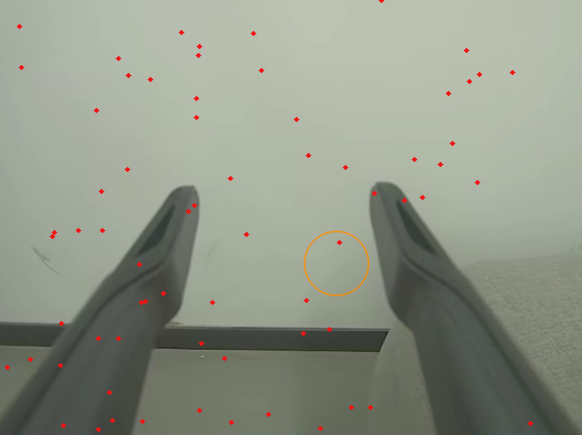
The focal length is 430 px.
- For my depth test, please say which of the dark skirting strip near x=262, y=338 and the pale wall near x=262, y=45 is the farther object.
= dark skirting strip
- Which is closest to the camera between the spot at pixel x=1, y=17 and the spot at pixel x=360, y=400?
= spot at pixel x=1, y=17
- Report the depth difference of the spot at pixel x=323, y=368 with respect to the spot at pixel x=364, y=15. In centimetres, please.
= 23
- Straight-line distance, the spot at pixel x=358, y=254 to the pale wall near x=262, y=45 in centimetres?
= 35
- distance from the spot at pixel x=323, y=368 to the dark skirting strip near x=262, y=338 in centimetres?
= 12
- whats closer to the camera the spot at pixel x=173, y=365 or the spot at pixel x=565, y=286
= spot at pixel x=565, y=286
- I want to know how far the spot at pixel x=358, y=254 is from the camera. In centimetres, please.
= 71
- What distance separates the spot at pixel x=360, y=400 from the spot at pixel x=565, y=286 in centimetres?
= 44
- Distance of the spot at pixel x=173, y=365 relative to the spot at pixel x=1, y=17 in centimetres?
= 59
